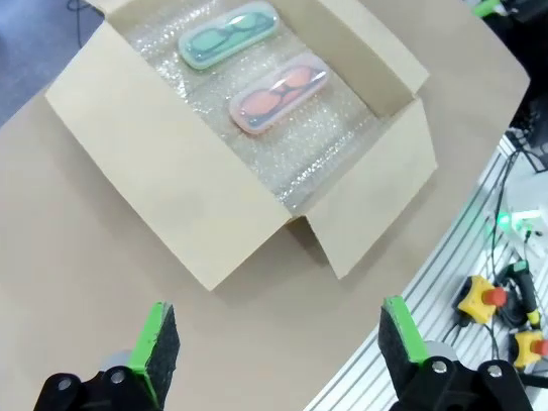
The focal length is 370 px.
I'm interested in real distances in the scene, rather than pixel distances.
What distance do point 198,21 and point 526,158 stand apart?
0.89m

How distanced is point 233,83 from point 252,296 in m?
0.30

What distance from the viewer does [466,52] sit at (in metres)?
0.66

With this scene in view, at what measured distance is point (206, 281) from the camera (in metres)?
0.40

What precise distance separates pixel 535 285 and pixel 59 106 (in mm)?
1098

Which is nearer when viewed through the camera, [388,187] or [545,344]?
[388,187]

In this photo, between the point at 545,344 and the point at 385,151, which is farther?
the point at 545,344

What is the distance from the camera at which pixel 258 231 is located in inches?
15.61

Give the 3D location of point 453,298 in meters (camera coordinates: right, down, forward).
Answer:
(0.386, 0.199, 0.703)

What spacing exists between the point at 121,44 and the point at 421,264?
0.53m

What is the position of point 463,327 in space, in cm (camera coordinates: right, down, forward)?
(40.1, 25.7, 67.1)

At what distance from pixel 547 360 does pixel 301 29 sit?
40.25 inches

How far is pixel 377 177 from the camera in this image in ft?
1.45

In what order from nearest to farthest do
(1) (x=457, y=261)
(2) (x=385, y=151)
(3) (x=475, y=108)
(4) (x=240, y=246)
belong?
(4) (x=240, y=246)
(2) (x=385, y=151)
(3) (x=475, y=108)
(1) (x=457, y=261)

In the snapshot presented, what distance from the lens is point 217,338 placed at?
1.467 feet

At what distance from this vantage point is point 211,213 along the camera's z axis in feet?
1.30

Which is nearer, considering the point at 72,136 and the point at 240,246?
the point at 240,246

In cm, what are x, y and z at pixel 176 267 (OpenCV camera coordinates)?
(-12.5, 7.9, 45.2)

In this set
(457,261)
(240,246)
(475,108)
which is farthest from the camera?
(457,261)

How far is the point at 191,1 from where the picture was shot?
0.49 m

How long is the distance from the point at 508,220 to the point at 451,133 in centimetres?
34.9

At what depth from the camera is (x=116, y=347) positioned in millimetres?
414

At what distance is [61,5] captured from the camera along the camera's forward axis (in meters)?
1.42
